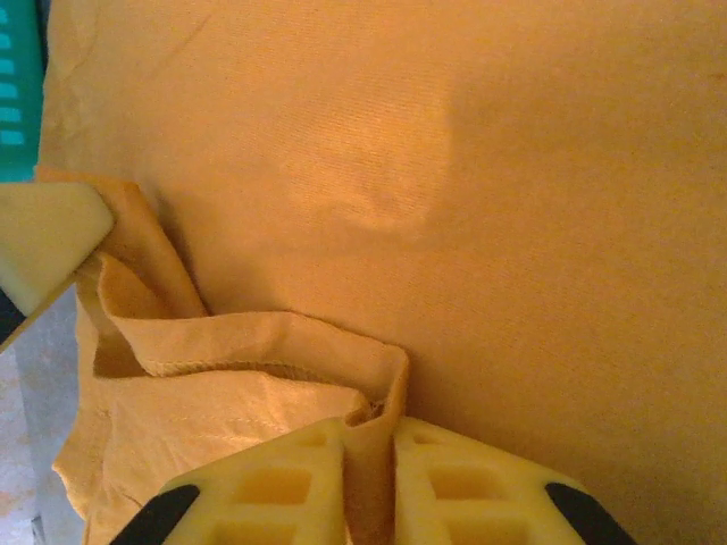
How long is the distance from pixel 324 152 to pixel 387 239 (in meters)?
0.026

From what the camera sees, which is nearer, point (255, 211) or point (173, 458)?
point (255, 211)

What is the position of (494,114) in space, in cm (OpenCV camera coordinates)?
(2.1, -2.6, 7.5)

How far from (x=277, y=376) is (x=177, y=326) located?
3.2 centimetres

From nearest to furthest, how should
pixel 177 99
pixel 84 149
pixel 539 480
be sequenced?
pixel 539 480 < pixel 177 99 < pixel 84 149

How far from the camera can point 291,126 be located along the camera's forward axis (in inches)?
4.29

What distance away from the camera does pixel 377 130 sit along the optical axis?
3.60 inches

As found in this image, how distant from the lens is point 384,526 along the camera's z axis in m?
0.079

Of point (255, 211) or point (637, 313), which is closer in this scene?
point (637, 313)

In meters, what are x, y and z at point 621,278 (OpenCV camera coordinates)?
(0.038, 0.001, 0.066)

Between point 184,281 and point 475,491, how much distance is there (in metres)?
0.112

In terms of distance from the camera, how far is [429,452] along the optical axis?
7.2 centimetres

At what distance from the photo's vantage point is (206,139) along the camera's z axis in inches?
5.30

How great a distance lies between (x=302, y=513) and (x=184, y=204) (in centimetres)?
11.9

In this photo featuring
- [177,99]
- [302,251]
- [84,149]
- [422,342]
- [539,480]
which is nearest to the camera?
[539,480]

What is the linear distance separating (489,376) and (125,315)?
10.4 cm

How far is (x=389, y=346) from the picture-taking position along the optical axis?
0.096 metres

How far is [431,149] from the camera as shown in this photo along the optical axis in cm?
8.4

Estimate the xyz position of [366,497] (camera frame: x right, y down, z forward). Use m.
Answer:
(0.000, 0.040, 0.078)

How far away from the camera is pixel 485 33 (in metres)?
0.073

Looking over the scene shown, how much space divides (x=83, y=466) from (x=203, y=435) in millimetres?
151

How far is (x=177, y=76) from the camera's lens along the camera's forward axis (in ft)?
0.458

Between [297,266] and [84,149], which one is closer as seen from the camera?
[297,266]
